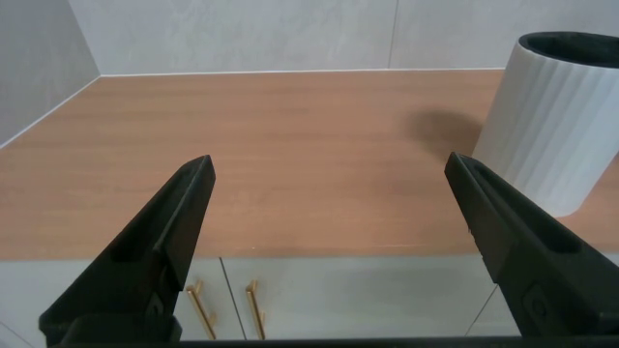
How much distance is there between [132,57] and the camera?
804mm

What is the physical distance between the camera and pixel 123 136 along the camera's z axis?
0.58 meters

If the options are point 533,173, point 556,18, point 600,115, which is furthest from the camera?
point 556,18

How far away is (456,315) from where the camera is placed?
52.7cm

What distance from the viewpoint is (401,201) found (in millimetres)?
438

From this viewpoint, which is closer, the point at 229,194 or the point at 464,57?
the point at 229,194

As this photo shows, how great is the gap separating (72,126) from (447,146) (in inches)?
28.34

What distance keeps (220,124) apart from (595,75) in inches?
21.89

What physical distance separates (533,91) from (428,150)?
0.20 meters

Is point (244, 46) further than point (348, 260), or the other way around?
point (244, 46)

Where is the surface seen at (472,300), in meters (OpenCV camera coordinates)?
(0.261, 0.192, 0.492)

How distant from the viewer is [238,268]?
1.337 feet

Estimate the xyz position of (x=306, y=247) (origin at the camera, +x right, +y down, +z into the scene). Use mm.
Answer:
(-3, 83, 377)

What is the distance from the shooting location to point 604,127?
13.34 inches

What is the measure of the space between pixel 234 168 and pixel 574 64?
0.45 metres

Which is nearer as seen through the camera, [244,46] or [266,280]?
[266,280]

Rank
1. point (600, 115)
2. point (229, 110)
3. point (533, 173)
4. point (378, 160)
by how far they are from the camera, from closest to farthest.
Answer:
point (600, 115) < point (533, 173) < point (378, 160) < point (229, 110)

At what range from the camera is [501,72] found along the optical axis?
84.0 centimetres

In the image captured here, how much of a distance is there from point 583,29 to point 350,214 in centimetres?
86.3

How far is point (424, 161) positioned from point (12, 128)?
2.514 ft

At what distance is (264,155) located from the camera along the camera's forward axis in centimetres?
53.1

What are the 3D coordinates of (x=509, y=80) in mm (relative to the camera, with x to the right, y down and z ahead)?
(248, -121, 380)

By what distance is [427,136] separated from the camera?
576mm
